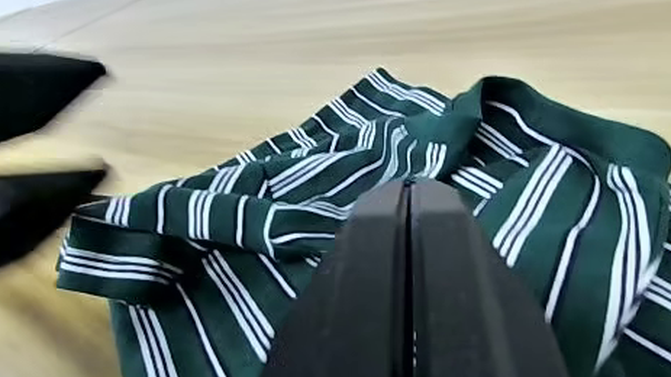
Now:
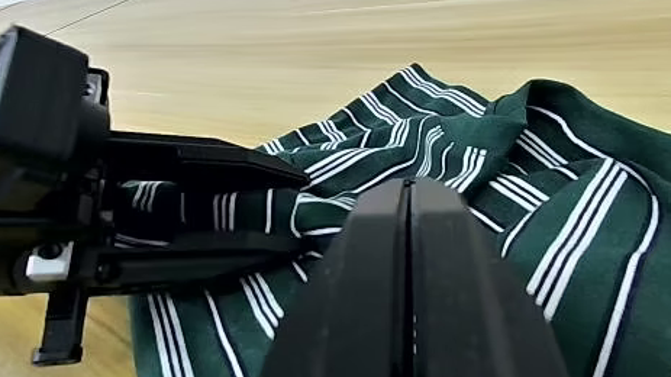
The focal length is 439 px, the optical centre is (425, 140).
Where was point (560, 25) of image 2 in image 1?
[539, 14]
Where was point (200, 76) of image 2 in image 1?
[199, 75]
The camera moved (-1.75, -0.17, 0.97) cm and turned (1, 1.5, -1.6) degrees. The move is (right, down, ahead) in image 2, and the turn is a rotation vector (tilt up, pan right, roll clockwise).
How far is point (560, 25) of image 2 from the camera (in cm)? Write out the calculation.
Same point in image 1: (539, 14)
Lens distortion: small
Without the rotation = (539, 14) rotated by (-1, -1.5, 1.6) degrees = (530, 26)
Shift in x = 530 - 560 = -30 px
Pixels from centre = 530 - 425 = 105 px
Depth = (focal length × move right - pixels from centre × move ahead) / shift = (439 × (-1.75) - 105 × 0.97) / (-30) = (-768.25 - 101.85) / (-30) = -870.1 / (-30) = 29.0 cm
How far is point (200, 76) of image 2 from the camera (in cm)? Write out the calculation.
Same point in image 1: (199, 75)
Lens distortion: small
Without the rotation = (199, 75) rotated by (-1, -1.5, 1.6) degrees = (187, 75)
Shift in x = 187 - 200 = -13 px
Pixels from centre = 187 - 425 = -238 px
Depth = (focal length × move right - pixels from centre × move ahead) / shift = (439 × (-1.75) - (-238) × 0.97) / (-13) = (-768.25 - (-230.86)) / (-13) = -537.39 / (-13) = 41.3 cm
